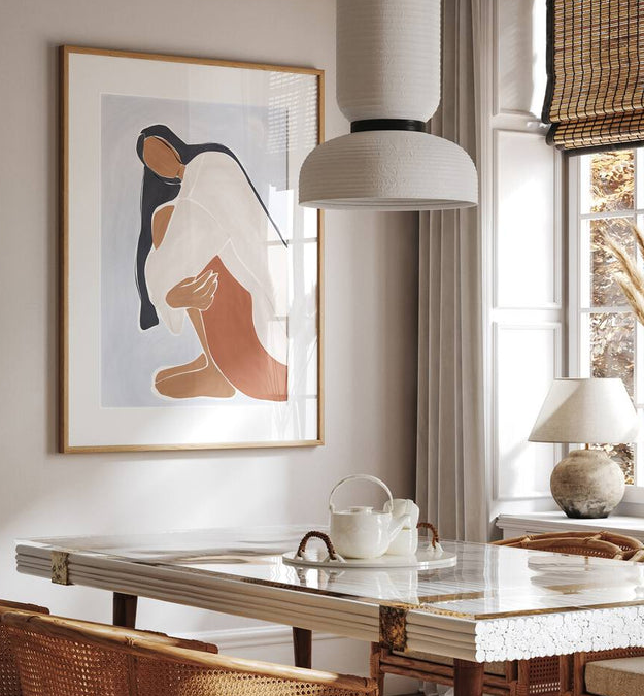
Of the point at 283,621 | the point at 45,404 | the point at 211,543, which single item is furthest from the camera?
the point at 45,404

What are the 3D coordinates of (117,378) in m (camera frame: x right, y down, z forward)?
(-0.72, 0.11, 4.92)

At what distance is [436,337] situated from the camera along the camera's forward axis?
5.44m

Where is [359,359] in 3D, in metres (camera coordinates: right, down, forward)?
(0.15, 0.04, 5.47)

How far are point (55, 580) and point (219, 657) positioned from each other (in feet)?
3.69

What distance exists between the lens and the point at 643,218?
522 centimetres

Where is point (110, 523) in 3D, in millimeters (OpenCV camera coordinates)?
(-747, 620, 4927)

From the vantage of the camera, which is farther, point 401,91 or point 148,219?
point 148,219

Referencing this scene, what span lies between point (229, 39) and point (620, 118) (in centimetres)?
147

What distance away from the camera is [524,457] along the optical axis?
535 cm

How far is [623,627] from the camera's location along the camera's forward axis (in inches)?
102

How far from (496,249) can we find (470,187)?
2.15m

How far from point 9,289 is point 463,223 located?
5.66 ft

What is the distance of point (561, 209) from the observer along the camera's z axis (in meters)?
5.49

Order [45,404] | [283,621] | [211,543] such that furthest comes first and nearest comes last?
[45,404], [211,543], [283,621]

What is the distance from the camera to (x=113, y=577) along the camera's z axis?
10.8 ft

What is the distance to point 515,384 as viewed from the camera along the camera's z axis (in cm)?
534

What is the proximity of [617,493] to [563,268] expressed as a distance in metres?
1.00

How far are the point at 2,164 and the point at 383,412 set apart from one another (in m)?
1.77

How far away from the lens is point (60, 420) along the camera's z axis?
483cm

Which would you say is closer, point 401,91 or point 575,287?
point 401,91

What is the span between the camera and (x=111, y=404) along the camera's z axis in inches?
193

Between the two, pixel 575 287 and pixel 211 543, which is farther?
pixel 575 287
